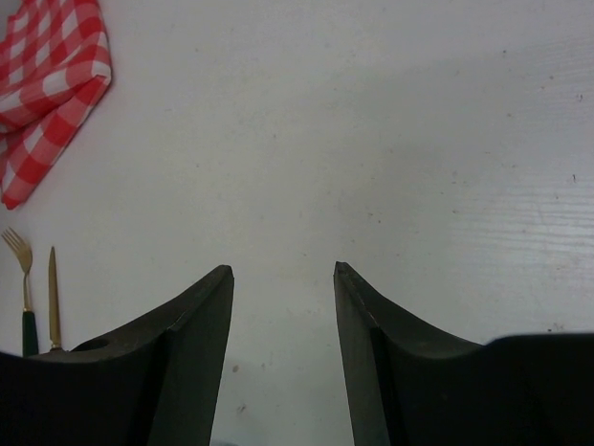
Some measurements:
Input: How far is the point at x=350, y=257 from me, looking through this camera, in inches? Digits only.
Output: 9.7
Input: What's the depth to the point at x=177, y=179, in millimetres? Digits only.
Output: 344
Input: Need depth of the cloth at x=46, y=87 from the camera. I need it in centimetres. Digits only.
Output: 42.6
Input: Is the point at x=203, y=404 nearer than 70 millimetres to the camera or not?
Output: no
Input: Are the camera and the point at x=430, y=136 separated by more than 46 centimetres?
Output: no
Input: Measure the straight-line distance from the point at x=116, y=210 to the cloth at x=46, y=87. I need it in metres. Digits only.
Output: 0.179
